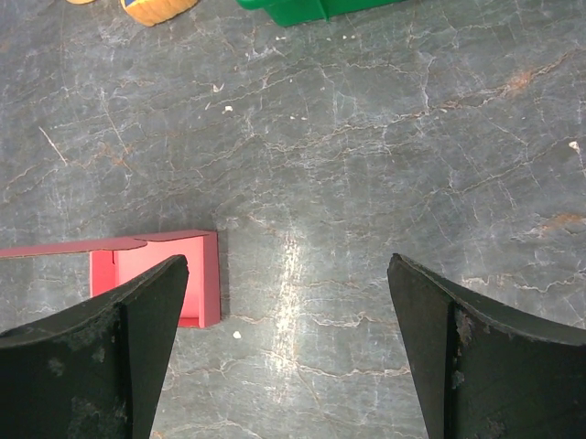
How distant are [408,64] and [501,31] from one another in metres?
0.065

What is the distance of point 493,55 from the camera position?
0.830 ft

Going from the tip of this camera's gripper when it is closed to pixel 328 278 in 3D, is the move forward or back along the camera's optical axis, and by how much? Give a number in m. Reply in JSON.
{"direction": "forward", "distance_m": 0.136}

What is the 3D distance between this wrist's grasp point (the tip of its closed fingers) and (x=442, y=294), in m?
0.067

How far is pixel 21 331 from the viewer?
0.077 meters

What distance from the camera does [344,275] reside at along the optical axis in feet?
0.922

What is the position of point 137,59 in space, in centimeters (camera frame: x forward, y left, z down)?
(36.9, 16.0, -16.7)

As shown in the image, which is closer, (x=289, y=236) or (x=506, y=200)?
(x=506, y=200)

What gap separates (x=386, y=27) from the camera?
28.1cm

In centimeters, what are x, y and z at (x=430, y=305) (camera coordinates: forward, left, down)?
(10.7, -4.2, 2.6)

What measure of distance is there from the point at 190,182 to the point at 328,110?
143 millimetres

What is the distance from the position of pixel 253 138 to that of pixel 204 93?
71 mm

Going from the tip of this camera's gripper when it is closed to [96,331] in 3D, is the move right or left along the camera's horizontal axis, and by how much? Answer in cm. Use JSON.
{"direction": "left", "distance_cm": 4.3}

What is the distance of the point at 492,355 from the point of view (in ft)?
0.246

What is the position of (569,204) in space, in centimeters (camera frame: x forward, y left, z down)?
(23.2, -18.3, -1.0)

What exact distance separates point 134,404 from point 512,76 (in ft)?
0.956

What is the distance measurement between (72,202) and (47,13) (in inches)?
9.30

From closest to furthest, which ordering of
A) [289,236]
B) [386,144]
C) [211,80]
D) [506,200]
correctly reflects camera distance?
1. [506,200]
2. [386,144]
3. [289,236]
4. [211,80]

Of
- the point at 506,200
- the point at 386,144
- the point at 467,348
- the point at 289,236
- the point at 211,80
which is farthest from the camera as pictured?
the point at 211,80

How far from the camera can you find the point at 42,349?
64 millimetres

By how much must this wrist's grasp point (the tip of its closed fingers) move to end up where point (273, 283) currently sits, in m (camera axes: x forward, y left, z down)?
(0.153, 0.013, 0.036)

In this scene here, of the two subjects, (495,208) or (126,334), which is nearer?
(126,334)

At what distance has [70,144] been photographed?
397 mm

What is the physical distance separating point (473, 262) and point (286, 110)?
191mm

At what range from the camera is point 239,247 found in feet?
1.033

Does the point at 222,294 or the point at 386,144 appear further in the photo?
the point at 222,294

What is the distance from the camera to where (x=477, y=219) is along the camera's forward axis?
0.250m
